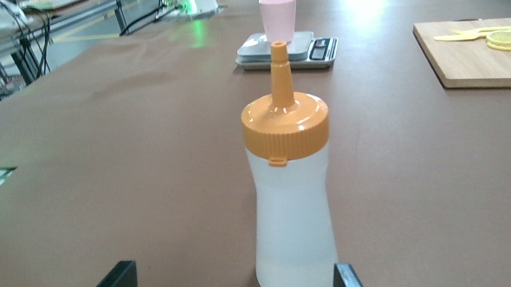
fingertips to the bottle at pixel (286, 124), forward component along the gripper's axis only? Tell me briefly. About 1.2in.
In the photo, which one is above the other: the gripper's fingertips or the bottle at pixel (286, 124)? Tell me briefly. In the photo, the bottle at pixel (286, 124) is above the gripper's fingertips.
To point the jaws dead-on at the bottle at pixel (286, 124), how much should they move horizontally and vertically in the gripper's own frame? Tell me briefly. Move 1.0in right and 2.7in up.
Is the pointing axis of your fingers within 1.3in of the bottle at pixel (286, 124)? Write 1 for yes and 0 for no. 0
